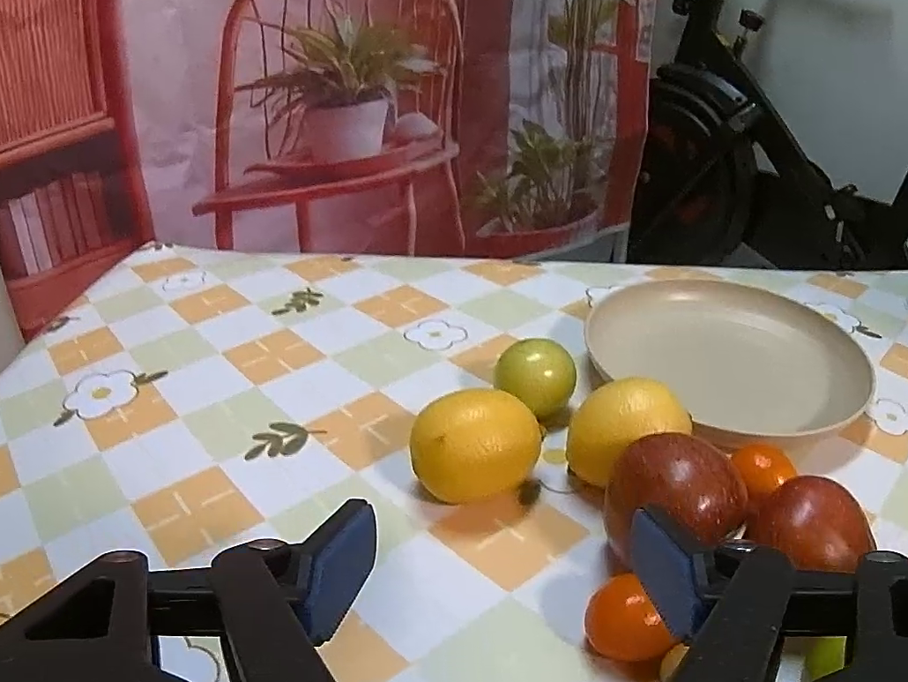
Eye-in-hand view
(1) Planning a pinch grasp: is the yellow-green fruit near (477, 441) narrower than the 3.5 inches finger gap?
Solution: yes
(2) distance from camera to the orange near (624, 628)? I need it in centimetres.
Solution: The depth is 23.5 centimetres.
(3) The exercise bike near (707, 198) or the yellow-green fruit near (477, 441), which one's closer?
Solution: It looks like the yellow-green fruit is nearer.
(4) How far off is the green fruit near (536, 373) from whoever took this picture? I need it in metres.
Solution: Depth: 0.370 metres.
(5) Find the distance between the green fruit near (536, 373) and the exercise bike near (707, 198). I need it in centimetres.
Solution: ~120.6 centimetres
